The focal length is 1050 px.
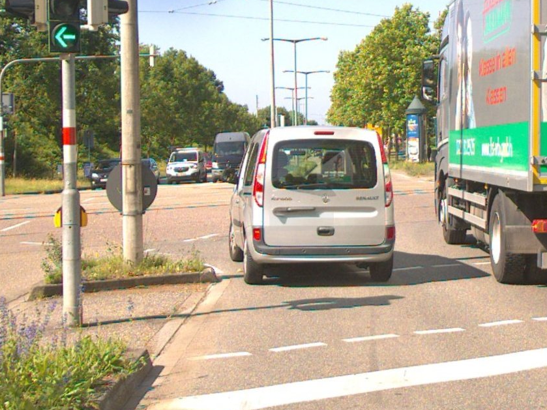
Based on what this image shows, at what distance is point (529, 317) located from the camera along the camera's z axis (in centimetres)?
959

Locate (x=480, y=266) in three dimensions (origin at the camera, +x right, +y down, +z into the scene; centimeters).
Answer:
(272, 79, 1380)

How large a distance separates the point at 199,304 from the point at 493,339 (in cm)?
339

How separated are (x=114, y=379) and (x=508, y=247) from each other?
6.64 meters

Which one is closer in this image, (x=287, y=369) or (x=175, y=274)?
(x=287, y=369)

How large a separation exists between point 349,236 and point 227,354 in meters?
3.88

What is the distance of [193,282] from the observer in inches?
491

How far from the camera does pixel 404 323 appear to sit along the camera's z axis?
928 cm

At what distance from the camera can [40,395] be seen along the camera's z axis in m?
5.80

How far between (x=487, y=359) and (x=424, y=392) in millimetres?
1101

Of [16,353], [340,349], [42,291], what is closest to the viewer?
[16,353]

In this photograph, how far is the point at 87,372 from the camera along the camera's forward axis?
6.22 m

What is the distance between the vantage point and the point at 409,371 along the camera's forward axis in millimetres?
7373

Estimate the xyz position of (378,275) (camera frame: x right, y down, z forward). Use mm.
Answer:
(1227, 784, 12306)

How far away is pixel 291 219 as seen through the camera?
1168cm

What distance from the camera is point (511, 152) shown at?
9875 millimetres

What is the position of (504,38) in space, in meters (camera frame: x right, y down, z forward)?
(2.23, -1.53, 9.98)

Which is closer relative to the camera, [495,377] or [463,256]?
[495,377]

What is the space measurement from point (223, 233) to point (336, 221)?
29.3 feet

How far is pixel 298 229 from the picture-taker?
11.6m

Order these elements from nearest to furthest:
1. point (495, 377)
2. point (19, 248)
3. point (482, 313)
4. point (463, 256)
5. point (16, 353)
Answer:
1. point (16, 353)
2. point (495, 377)
3. point (482, 313)
4. point (463, 256)
5. point (19, 248)

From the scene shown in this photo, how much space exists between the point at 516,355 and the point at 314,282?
4.68 m

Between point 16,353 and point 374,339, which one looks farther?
point 374,339
